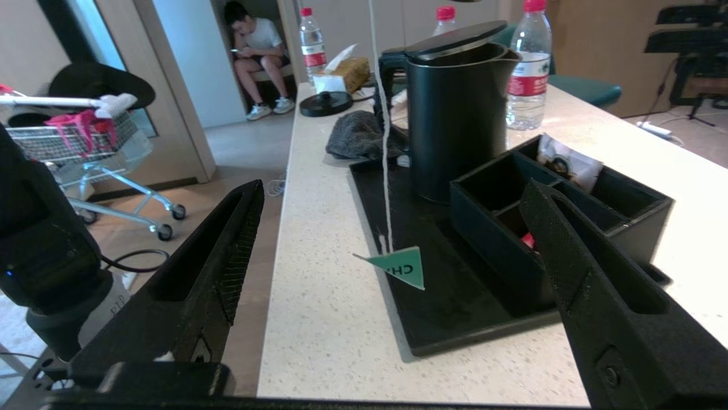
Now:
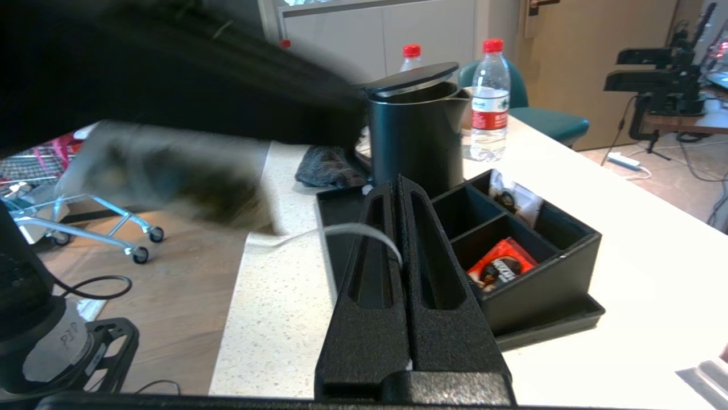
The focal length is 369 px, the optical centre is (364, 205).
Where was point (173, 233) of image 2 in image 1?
[194, 210]
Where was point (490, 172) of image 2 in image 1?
[539, 138]
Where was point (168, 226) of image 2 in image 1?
[189, 204]
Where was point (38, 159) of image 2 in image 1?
[63, 138]
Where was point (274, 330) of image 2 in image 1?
[320, 302]
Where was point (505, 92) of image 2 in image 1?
[545, 55]
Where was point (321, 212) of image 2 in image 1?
[356, 184]
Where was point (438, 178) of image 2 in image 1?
[482, 146]
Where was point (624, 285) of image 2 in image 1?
[688, 254]
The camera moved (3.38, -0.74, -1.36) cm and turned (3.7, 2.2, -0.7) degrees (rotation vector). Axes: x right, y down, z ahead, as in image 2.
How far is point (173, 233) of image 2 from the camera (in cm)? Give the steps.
Match in image 1: (194, 210)
Lens distortion: small
Without the rotation = (194, 210) rotated by (-3.7, -2.2, 0.7) degrees = (176, 232)
Parallax in x = 176 - 173 = 3 px, too small to triangulate
Depth by eye ≈ 228.1 cm
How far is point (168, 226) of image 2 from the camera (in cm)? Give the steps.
Match in image 1: (189, 204)
Lens distortion: small
Without the rotation = (189, 204) rotated by (-3.7, -2.2, 0.7) degrees = (171, 226)
Parallax in x = 171 - 168 = 3 px, too small to triangulate
Depth by eye ≈ 233.9 cm
